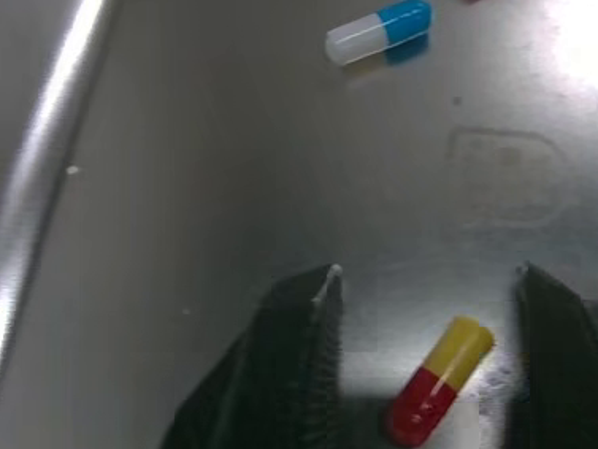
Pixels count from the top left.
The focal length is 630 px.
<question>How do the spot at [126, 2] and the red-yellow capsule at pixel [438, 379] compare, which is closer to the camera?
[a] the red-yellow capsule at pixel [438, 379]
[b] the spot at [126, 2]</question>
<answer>a</answer>
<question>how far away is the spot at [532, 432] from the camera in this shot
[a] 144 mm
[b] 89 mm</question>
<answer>b</answer>
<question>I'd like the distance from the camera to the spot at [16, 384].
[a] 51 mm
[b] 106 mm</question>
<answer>b</answer>
